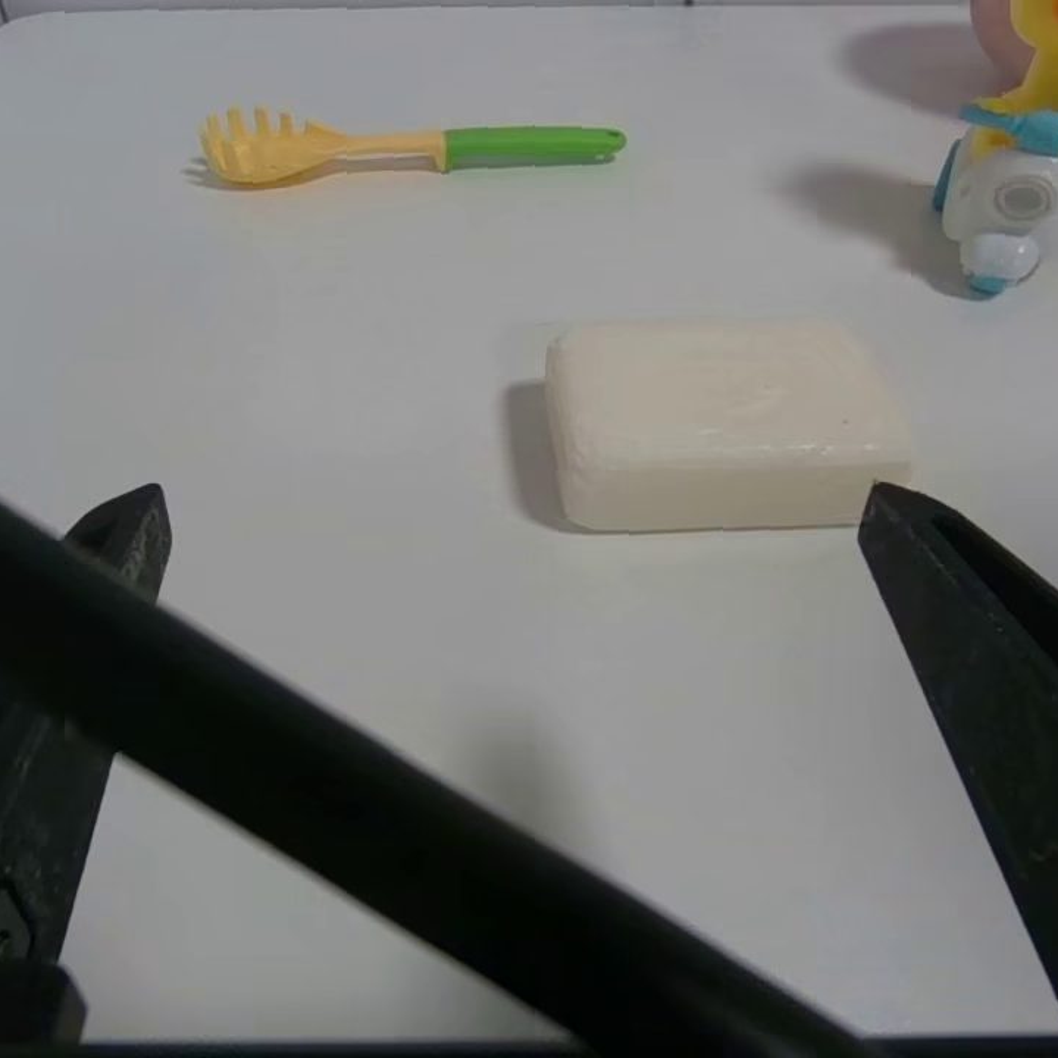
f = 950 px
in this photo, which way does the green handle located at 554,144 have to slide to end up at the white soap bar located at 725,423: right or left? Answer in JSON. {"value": "right"}
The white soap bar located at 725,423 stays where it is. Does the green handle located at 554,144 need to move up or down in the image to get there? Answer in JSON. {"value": "down"}
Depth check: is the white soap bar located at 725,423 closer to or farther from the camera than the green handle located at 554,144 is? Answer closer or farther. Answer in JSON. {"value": "closer"}
